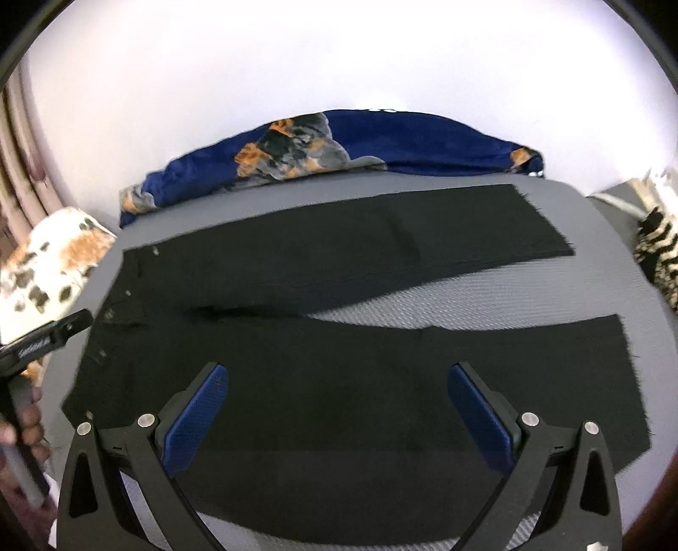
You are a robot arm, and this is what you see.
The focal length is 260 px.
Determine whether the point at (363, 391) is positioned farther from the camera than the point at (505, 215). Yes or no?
no
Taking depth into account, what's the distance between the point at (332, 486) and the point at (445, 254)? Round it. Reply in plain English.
The distance is about 0.27 meters.
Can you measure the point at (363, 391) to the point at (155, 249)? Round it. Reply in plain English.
The distance is about 0.44 meters.
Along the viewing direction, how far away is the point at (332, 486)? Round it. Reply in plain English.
Somewhere near 0.16 meters.
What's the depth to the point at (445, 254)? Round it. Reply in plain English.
Estimated at 0.30 meters.
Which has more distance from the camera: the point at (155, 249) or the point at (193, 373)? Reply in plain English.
The point at (155, 249) sits farther back.
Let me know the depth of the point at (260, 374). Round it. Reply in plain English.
Somewhere near 0.23 meters.
